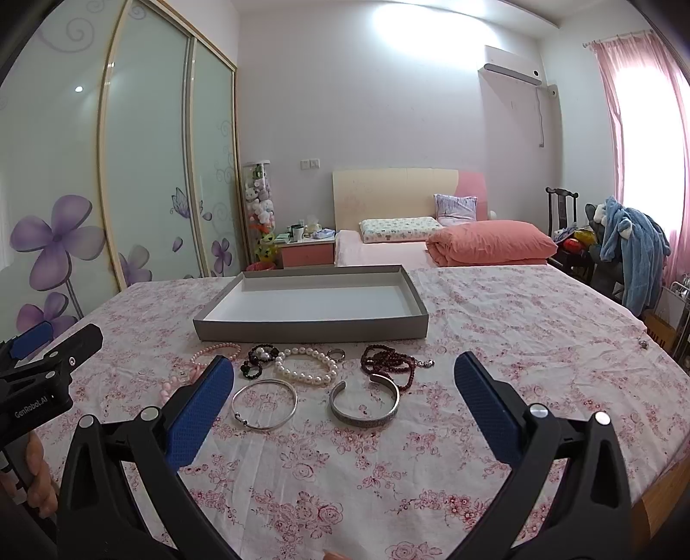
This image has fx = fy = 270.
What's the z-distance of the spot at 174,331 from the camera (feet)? Approximately 1.2 ft.
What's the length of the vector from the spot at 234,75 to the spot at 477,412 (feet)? Approximately 9.6 ft.
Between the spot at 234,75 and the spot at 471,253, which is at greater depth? The spot at 234,75.
